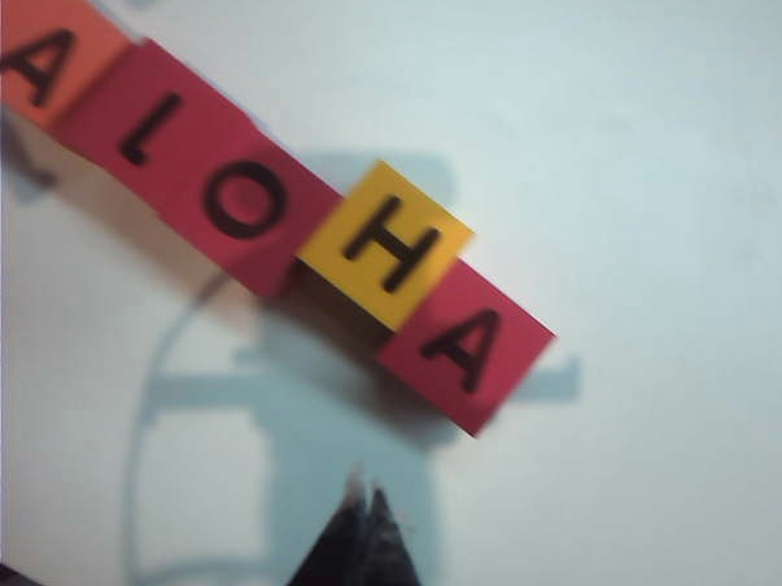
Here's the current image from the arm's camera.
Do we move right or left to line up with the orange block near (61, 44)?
left
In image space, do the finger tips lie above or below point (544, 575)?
above
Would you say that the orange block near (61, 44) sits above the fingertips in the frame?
yes
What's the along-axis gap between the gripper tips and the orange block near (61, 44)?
approximately 17.4 cm
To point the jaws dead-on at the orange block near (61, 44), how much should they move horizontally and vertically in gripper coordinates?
13.3 cm left, 3.8 cm up
